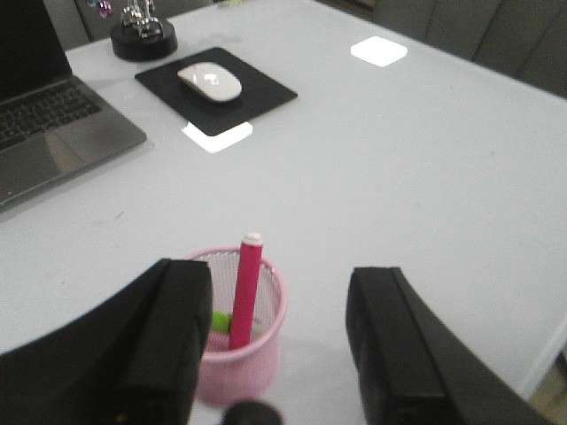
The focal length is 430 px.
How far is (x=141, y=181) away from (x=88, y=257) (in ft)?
0.37

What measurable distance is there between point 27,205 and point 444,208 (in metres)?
0.47

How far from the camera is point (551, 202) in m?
0.51

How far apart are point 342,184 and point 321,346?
0.674 feet

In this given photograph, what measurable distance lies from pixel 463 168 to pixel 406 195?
9.4 cm

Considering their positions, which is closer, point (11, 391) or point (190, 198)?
point (11, 391)

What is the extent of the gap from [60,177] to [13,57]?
22.7cm

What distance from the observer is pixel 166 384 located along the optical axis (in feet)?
0.24

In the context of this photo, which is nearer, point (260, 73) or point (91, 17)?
point (260, 73)

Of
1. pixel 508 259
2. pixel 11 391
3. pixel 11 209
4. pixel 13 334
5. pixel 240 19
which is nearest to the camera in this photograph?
pixel 11 391

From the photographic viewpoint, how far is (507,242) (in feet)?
1.52

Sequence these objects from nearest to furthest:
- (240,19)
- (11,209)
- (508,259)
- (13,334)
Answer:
1. (13,334)
2. (508,259)
3. (11,209)
4. (240,19)

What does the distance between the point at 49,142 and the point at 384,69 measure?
1.667 feet

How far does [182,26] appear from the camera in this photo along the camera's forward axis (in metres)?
0.82

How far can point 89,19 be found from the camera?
2.951 ft

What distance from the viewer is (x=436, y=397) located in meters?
0.07

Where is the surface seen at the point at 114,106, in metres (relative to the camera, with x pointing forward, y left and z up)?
(0.627, 0.243, 0.124)

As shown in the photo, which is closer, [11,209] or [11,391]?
[11,391]

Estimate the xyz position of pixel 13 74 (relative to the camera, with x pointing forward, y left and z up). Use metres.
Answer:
(0.615, 0.380, 0.166)

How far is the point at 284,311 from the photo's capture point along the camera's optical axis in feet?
0.93

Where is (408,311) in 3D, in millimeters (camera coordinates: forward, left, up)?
(94, -27, -26)

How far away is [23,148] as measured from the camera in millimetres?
541

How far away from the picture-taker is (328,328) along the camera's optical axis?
0.39 m
